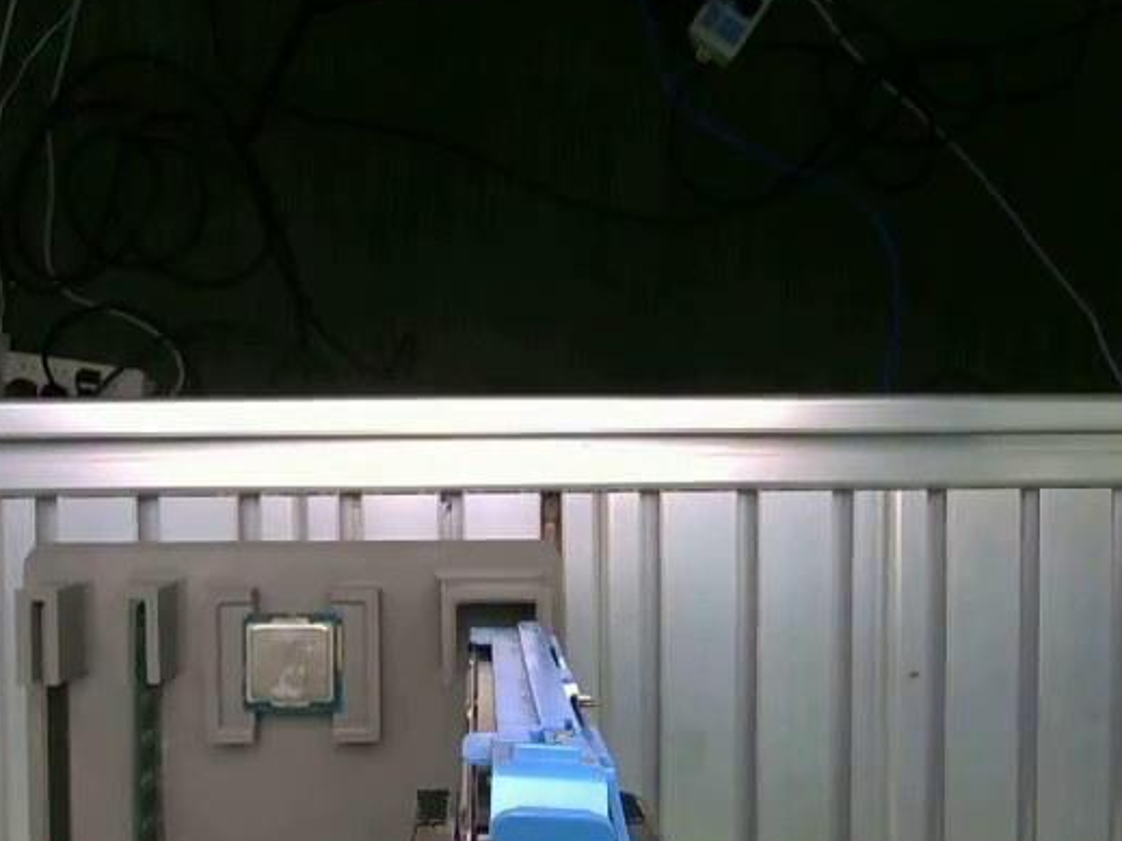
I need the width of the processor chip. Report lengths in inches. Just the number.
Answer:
1.4
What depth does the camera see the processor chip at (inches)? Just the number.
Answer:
12.5
